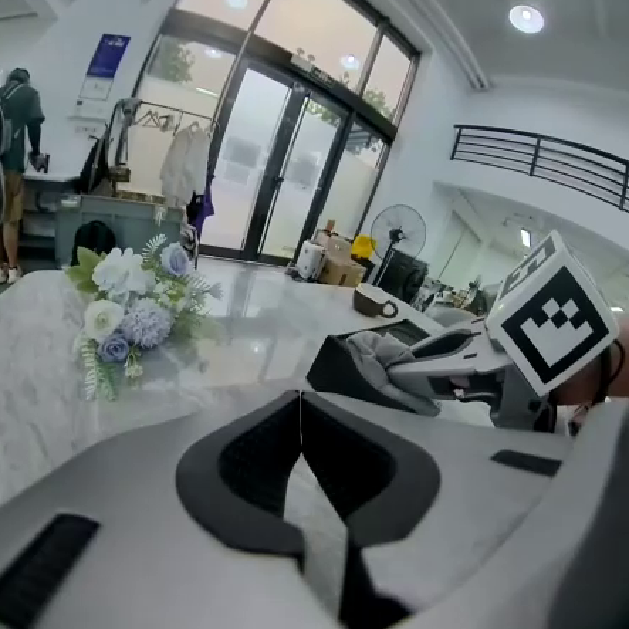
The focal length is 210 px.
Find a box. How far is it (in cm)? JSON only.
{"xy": [347, 274], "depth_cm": 271.6}
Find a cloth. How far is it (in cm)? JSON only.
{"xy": [182, 175], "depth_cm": 177.9}
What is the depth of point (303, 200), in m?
2.87
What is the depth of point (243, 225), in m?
2.68
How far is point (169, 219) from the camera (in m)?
1.64
